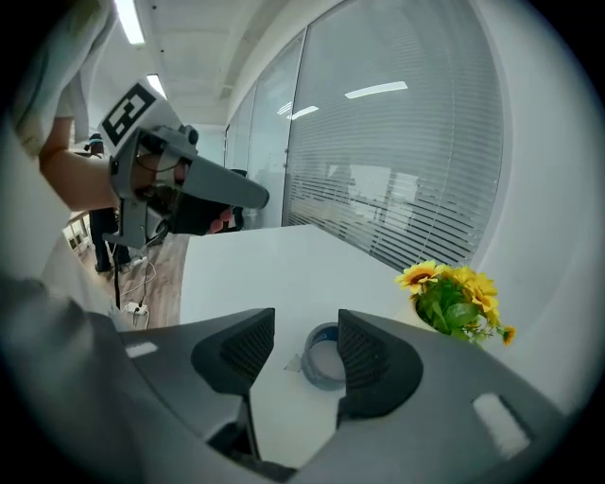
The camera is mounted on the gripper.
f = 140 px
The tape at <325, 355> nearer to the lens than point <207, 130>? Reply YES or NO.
YES
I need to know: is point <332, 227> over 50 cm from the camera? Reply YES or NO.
YES
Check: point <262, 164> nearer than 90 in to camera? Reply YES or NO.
YES
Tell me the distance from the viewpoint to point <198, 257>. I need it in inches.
14.8
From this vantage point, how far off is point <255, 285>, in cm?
31.9
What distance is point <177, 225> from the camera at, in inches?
5.2
